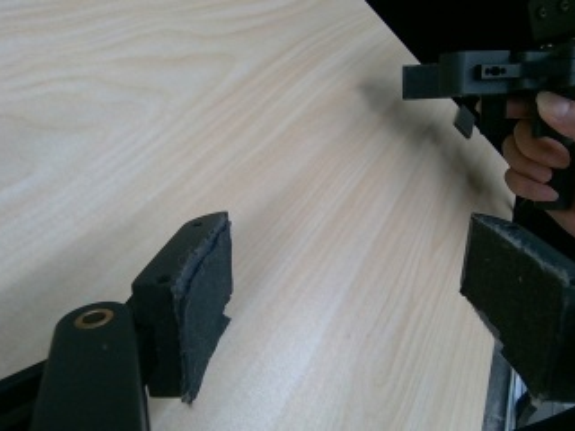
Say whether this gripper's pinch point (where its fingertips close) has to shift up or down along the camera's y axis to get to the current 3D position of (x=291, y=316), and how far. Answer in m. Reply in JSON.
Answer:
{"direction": "down", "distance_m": 0.036}

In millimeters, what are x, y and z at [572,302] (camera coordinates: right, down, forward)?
(49, 15, 64)

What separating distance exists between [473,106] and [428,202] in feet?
0.624

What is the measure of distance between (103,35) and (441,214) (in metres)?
0.227

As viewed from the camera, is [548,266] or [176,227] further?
[176,227]

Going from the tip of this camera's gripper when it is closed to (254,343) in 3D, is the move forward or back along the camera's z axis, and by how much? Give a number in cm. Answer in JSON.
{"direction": "forward", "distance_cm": 4.2}

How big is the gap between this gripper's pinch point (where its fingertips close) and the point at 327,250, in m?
0.086

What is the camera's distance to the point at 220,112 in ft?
0.658

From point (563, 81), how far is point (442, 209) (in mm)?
106

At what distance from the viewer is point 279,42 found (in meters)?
0.258

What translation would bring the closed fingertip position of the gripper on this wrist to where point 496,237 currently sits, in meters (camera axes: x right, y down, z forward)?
(0.030, -0.002, -0.027)

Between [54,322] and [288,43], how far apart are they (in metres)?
0.216

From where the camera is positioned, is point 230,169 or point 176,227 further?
point 230,169

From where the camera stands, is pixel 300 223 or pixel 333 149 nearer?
pixel 300 223

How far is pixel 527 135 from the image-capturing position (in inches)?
10.23

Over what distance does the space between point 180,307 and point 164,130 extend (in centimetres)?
12.5

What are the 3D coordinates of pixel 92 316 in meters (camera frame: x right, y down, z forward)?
(-0.033, 0.017, 0.069)

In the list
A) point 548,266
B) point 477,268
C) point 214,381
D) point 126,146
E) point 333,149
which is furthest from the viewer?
point 333,149

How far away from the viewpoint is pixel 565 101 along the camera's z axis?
22.9 cm

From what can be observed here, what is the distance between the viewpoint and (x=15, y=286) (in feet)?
0.405

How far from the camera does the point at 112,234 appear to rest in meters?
0.146

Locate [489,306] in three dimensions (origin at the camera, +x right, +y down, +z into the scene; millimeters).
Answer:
(47, 21, 87)

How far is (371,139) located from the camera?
0.873 ft

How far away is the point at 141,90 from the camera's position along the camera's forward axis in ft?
0.594

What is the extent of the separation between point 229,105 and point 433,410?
0.186 meters

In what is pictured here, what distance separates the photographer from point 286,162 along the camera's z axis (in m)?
0.210

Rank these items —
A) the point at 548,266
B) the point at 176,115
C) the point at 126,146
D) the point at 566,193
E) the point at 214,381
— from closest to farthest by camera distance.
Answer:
the point at 548,266 < the point at 214,381 < the point at 126,146 < the point at 176,115 < the point at 566,193
